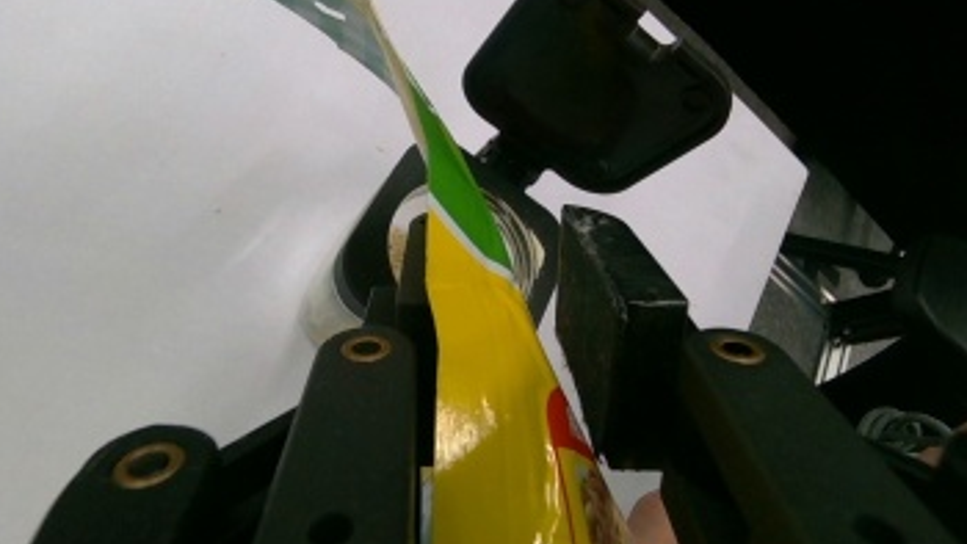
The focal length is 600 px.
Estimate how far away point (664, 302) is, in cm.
7.7
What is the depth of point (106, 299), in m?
0.24
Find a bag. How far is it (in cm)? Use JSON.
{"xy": [490, 374], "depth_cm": 8.2}
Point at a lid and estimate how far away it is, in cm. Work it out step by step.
Pixel: (592, 75)
Endpoints: (505, 12), (671, 158)
Size in the image = sqrt((671 - 505)**2 + (158 - 12)**2) = 221 px
Actual size ~ 7.2 cm
Depth = focal length * actual size / size in the image = 600 * 7.2 / 221 = 19.5 cm
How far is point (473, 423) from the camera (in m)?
0.08
